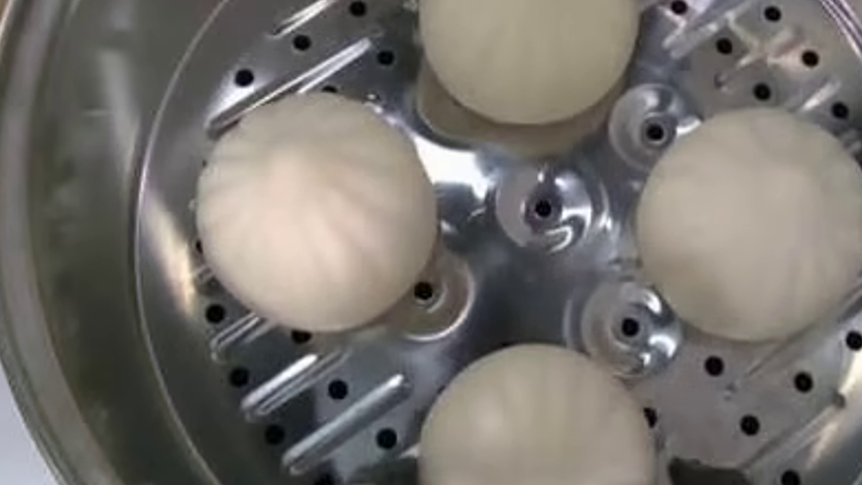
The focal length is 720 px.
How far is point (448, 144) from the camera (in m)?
0.260
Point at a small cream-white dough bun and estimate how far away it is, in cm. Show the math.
Pixel: (314, 208)
Edge pixels: (221, 140), (409, 286)
Span in pixels = sqrt((409 - 221)^2 + (286 - 140)^2) = 238 px
Real span: about 7.0 cm
Distance from the camera = focal length * real span / span in pixels = 720 * 7.0 / 238 = 21.2 cm
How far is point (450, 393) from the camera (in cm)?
24.2
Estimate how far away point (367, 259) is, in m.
0.212
